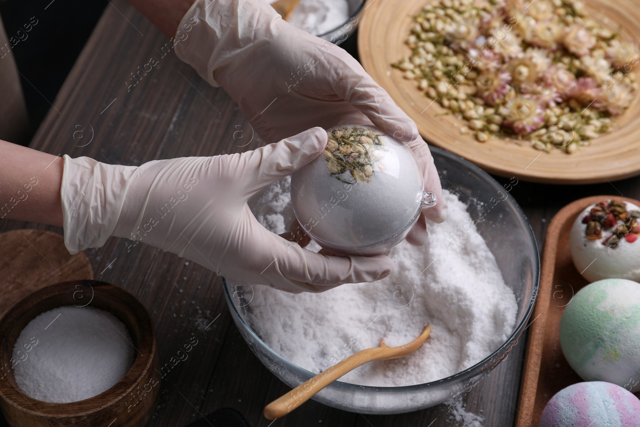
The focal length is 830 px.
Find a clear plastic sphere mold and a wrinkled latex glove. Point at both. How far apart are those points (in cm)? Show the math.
Clear plastic sphere mold: pixel (359, 192), depth ~ 46.6 cm
Wrinkled latex glove: pixel (207, 214), depth ~ 48.9 cm
Offset across the image ~ 9.0 cm
Depth offset = 48.9 - 46.6 = 2.3 cm
Total distance = sqrt(offset across the image**2 + depth offset**2) = sqrt(9.0**2 + 2.3**2) = 9.3 cm
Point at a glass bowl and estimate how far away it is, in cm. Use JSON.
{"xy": [507, 262], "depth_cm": 58.0}
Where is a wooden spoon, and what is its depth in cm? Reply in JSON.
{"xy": [339, 372], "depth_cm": 48.5}
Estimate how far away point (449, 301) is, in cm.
55.6
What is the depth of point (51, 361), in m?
0.52
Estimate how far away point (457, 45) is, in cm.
73.5
